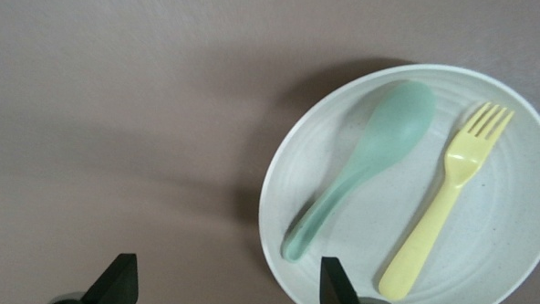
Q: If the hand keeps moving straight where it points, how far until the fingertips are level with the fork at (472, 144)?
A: Around 5.9 cm.
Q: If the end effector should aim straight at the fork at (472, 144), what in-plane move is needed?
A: 14.8 cm right, then 5.8 cm up.
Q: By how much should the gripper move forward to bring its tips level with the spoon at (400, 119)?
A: Around 4.9 cm.
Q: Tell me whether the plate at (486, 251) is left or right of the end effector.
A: Right.
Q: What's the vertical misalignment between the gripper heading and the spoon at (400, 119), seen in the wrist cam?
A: 7.4 cm up.
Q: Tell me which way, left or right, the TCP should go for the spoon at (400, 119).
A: Right.
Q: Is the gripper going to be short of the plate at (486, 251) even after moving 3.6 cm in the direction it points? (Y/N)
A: Y.
